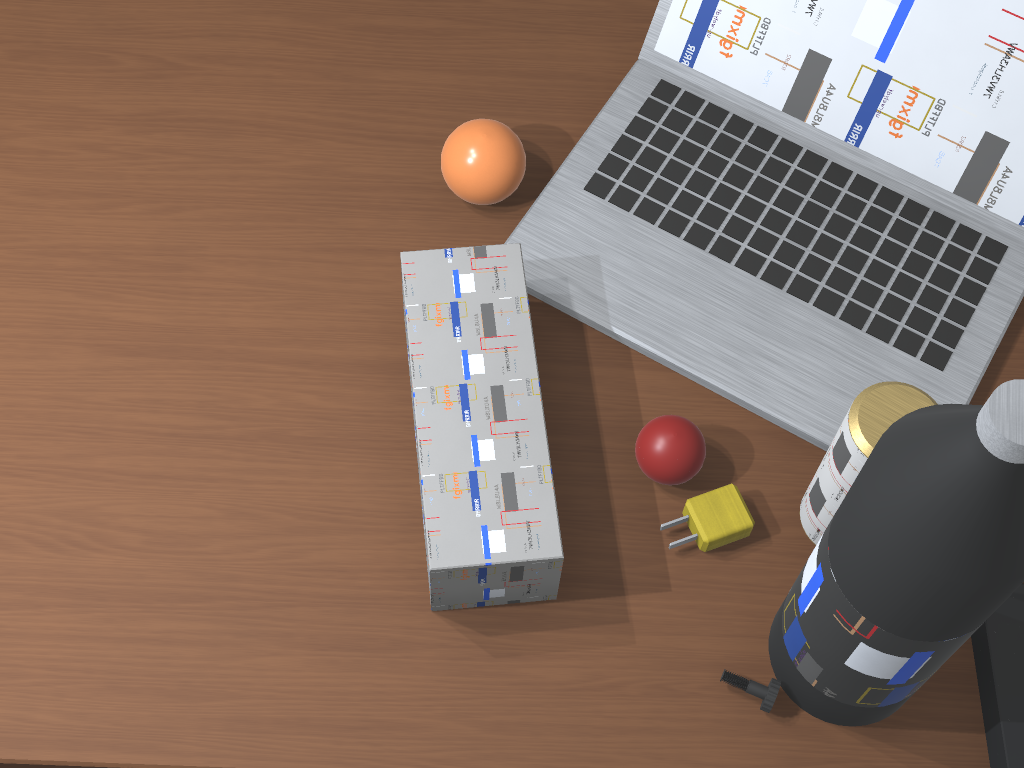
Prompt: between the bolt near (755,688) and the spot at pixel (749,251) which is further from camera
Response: the spot at pixel (749,251)

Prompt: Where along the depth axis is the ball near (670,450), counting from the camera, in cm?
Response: 87.4 cm

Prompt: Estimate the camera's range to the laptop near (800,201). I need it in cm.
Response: 99.4 cm

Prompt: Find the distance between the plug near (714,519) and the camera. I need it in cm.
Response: 87.7 cm

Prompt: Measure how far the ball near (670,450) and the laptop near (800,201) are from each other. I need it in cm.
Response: 22.6 cm

